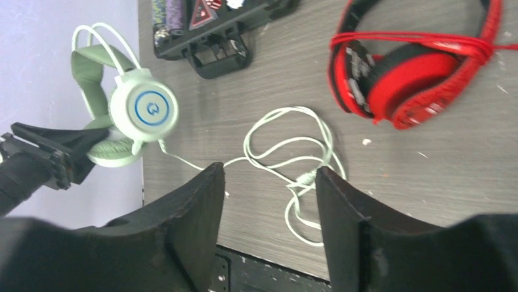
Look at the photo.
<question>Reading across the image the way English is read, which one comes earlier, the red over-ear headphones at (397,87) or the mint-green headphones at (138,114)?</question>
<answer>The mint-green headphones.</answer>
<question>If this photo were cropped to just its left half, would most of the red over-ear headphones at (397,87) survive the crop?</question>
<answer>No.</answer>
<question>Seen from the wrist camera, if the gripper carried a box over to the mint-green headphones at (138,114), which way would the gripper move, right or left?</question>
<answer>Left.</answer>
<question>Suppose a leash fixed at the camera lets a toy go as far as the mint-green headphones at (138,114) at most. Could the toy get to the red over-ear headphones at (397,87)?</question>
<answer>Yes.</answer>
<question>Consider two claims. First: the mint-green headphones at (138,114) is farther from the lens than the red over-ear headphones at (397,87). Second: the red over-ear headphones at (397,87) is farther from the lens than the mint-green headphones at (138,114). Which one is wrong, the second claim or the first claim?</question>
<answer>The second claim.</answer>
